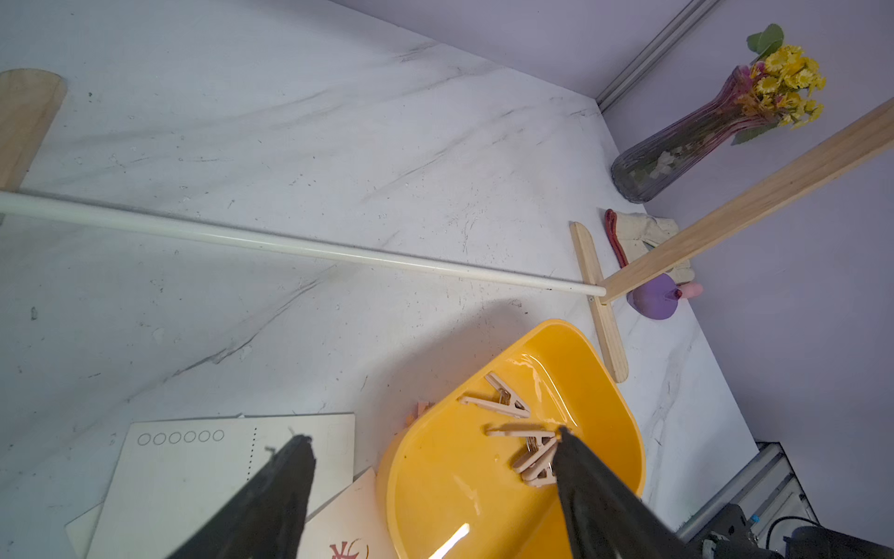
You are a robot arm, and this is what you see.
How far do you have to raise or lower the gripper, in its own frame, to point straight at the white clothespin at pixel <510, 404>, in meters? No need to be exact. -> 0.16m down
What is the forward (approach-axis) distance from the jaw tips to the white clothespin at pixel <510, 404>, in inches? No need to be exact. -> About 6in
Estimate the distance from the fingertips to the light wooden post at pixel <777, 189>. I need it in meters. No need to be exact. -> About 0.38m
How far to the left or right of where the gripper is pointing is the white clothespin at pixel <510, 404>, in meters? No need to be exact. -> 0.07m to the right
